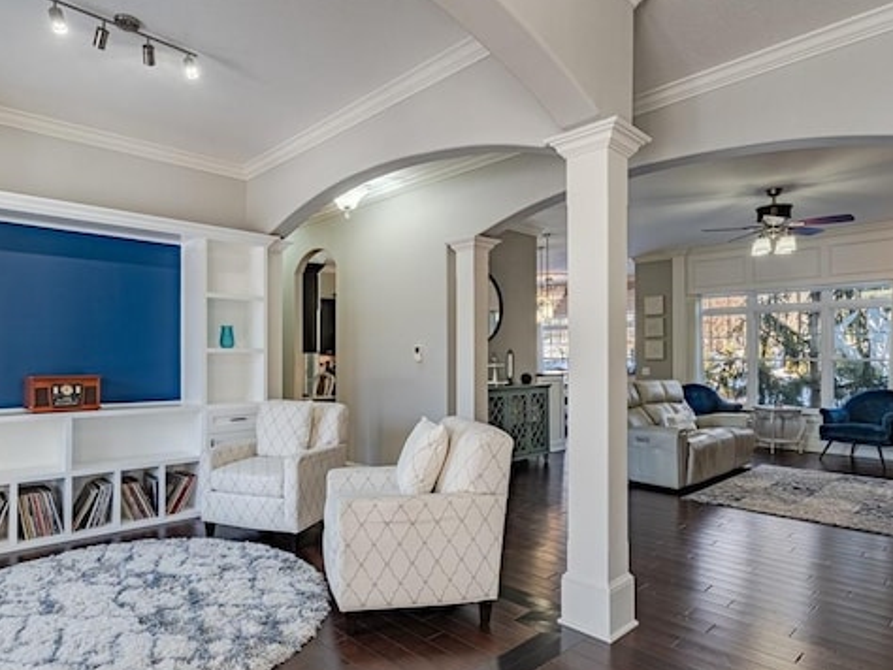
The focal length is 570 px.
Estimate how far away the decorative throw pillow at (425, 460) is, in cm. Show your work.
Edges: (436, 422), (408, 495)
Actual size ~ 38.5 cm
Apparent size = sqrt((436 - 408)**2 + (495 - 422)**2) = 78 px
Distance from the camera = focal length * actual size / apparent size = 570 * 38.5 / 78 = 281.3 cm
